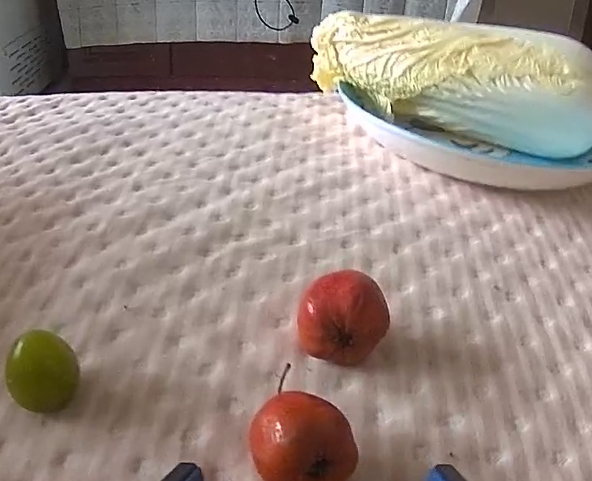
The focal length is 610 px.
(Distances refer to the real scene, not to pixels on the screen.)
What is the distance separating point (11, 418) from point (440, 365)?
0.16 meters

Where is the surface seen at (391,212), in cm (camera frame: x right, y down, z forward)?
(5.0, -1.6, 31.7)

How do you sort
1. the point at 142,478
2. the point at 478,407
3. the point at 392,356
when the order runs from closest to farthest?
the point at 142,478, the point at 478,407, the point at 392,356

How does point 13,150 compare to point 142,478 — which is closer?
point 142,478

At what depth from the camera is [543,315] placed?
0.820ft

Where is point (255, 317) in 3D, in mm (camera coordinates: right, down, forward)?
(-16, 30, 240)

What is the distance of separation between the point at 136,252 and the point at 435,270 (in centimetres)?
13.7

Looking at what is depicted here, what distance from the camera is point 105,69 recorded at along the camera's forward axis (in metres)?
1.72

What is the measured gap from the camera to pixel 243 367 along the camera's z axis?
0.707ft

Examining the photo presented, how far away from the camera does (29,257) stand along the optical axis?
0.27 metres

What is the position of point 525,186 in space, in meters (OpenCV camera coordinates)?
(0.133, -0.034, 0.336)

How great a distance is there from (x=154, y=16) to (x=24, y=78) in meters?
0.43

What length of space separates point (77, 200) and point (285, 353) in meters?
0.16

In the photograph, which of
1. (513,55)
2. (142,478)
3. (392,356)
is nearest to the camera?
(142,478)

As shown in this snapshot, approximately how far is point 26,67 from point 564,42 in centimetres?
168.4

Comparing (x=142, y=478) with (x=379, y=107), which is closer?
(x=142, y=478)

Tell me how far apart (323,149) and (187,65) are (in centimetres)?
143.1

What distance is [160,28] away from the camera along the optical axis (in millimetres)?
1644

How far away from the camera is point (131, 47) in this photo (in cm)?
168.0

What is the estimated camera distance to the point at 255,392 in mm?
205

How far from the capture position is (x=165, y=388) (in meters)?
0.20

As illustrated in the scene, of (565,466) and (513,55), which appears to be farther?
(513,55)

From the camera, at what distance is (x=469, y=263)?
280 millimetres
